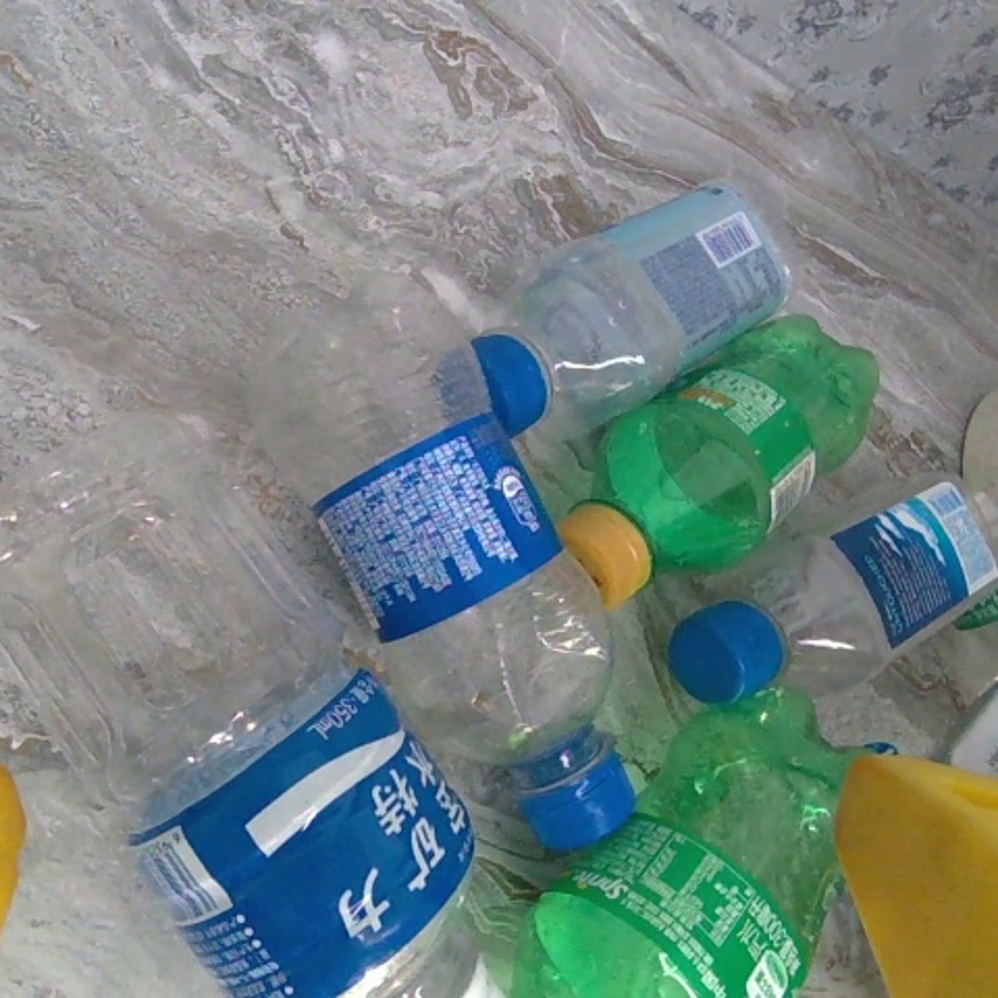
Should the camera pan left to bring the blue label at column 323, row 857 to the centre of the shot? Return JSON. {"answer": "yes"}
When the wrist drifts right in the image from above the green printed label at column 678, row 893, is it going away from or toward the blue-labelled bottle at column 377, row 425? Return JSON. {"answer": "away from"}
If an outpainting tool extended the scene outward past the green printed label at column 678, row 893, away from the blue-labelled bottle at column 377, row 425, which border would grow, left or right? Return JSON. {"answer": "right"}
If a detector's box for the green bottle at column 701, row 468 landed squarely on the blue label at column 323, row 857, is the box displaced to the right or left of where it belongs? Return JSON. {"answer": "left"}
Turn this picture through a full turn: is the green bottle at column 701, row 468 then on the right or left of it? Return JSON. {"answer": "right"}
